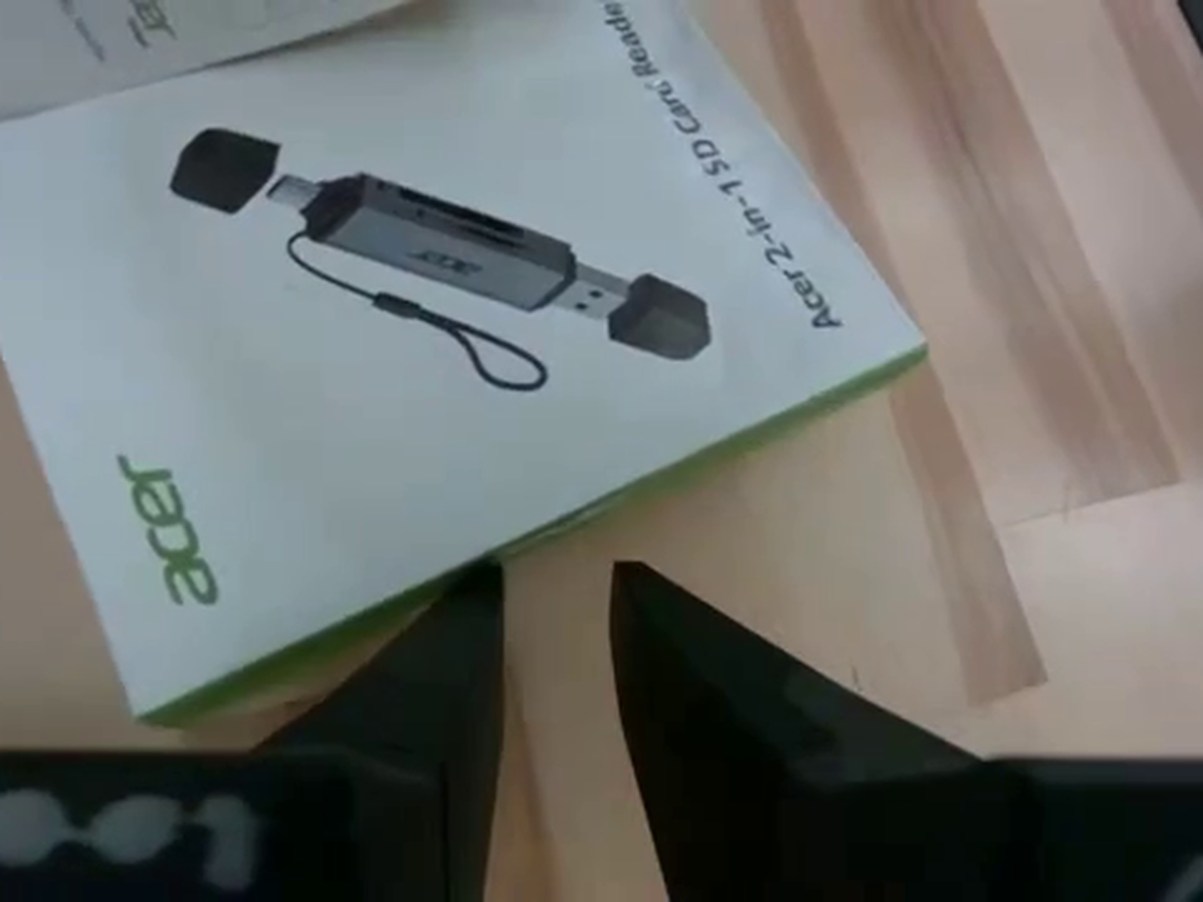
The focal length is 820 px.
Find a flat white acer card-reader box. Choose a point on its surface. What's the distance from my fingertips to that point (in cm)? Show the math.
Where the fingertips would meet: pixel (564, 601), depth ≈ 11.0 cm
Flat white acer card-reader box: pixel (432, 352), depth ≈ 11.2 cm
Ahead = object depth - fingertip depth = 11.2 - 11.0 = 0.2 cm
Right of the fingertips ≈ -1.8 cm
Down from the fingertips ≈ -3.4 cm
Total distance = √(ahead² + right² + down²) = √(0.2² + (-1.8)² + (-3.4)²) = 3.9 cm
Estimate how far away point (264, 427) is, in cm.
10.6
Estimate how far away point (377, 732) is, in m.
0.062
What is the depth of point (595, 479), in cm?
10.9
